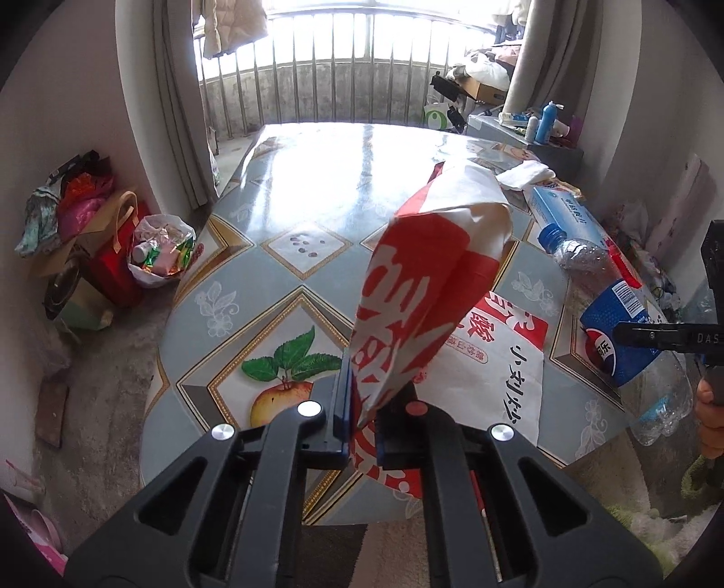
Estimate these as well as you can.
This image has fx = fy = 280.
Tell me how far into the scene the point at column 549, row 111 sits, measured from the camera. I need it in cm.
It's roughly 77.9 cm from the lens.

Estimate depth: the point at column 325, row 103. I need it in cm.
202.1 cm, roughly.

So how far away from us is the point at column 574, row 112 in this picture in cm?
103.6 cm.

